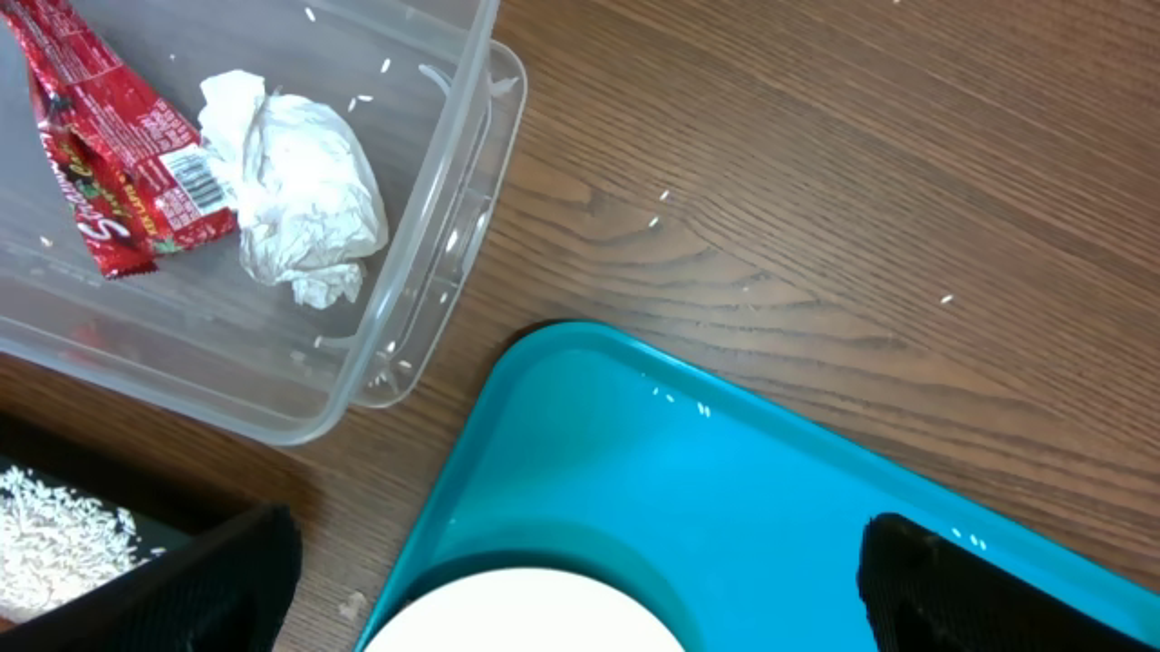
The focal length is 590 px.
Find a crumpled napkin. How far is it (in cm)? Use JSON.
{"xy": [299, 172], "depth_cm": 25.3}
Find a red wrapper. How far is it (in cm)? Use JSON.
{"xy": [109, 153], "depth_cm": 23.4}
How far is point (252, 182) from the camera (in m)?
0.245
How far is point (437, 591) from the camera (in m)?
0.292
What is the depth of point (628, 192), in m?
0.304
